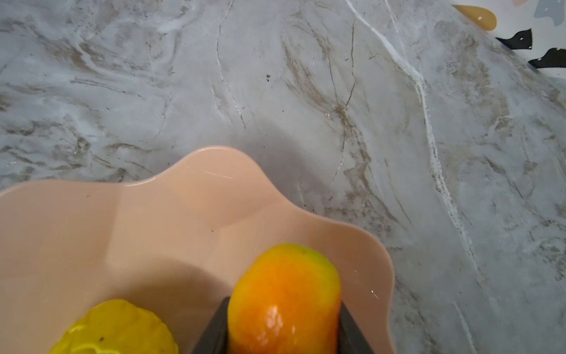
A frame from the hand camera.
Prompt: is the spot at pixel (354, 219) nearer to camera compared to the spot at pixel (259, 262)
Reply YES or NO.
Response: NO

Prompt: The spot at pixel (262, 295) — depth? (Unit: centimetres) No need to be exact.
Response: 7

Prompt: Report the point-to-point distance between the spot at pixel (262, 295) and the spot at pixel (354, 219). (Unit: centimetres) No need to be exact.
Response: 14

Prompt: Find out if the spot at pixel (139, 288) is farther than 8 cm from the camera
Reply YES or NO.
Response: YES

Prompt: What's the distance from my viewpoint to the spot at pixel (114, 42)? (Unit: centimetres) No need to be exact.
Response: 20

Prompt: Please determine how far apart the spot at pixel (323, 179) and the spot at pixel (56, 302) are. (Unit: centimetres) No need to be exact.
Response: 18

